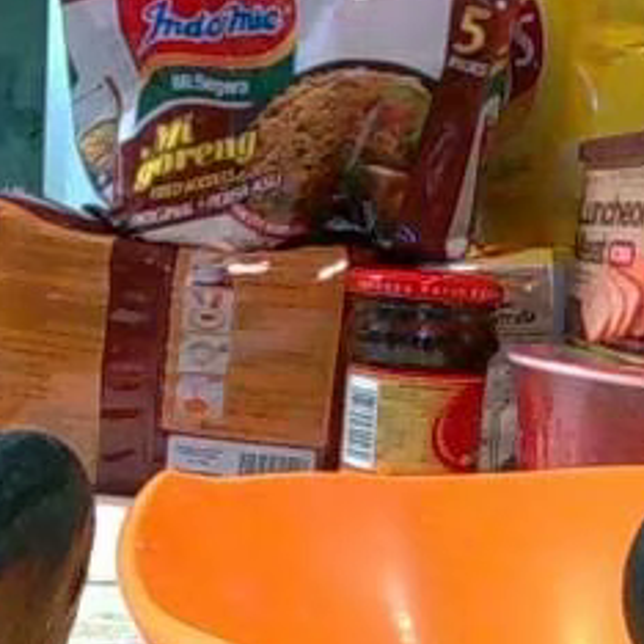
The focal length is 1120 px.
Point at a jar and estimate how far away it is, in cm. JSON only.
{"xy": [419, 323], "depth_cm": 42.5}
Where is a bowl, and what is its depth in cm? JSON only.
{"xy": [593, 408], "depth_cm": 35.3}
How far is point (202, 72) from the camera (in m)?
0.460
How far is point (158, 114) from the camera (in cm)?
46.7
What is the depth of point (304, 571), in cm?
26.4
